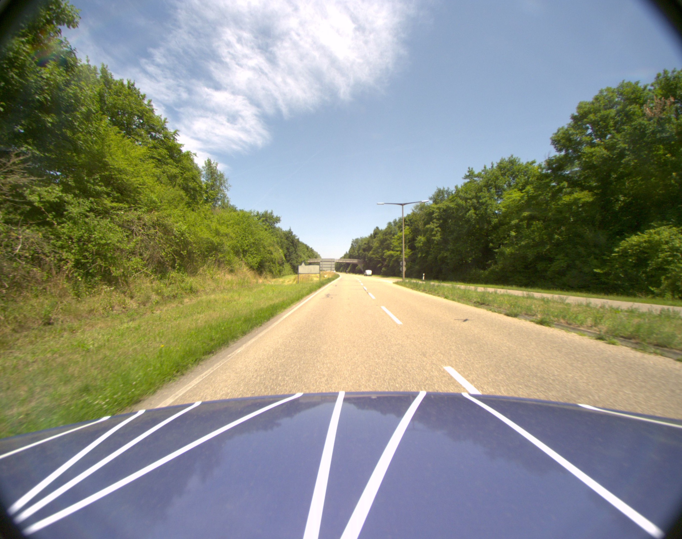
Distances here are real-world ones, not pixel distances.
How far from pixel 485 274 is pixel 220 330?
32.3 meters

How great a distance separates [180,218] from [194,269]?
10.2 ft

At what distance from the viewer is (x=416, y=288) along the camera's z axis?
18.7 metres

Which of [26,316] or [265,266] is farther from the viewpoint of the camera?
[265,266]

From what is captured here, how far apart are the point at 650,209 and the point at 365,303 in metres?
25.3

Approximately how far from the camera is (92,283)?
7.99 metres

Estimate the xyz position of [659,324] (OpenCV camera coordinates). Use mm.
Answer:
(7640, 1268, 5764)

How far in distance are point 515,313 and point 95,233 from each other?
1456 cm

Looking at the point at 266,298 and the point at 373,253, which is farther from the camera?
the point at 373,253

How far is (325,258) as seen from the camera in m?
67.4

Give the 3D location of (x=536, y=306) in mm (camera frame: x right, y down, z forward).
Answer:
(7229, 1277, 8899)

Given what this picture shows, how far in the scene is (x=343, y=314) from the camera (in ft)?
29.5

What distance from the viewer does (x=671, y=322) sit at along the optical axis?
616cm

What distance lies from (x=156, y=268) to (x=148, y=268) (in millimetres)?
459

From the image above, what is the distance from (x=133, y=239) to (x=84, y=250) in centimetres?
287

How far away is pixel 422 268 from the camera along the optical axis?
161 feet

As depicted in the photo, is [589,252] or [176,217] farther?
[589,252]

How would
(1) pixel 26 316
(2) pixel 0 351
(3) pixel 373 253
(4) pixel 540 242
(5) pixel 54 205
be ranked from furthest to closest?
(3) pixel 373 253 → (4) pixel 540 242 → (5) pixel 54 205 → (1) pixel 26 316 → (2) pixel 0 351

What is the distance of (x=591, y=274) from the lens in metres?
17.6

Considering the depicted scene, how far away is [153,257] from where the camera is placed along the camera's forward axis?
1065 centimetres

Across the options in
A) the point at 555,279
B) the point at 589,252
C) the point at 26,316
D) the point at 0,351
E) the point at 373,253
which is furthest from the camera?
the point at 373,253

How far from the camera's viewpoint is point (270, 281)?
29117 mm

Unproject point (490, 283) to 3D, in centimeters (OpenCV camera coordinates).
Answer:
(1746, 134, 2827)
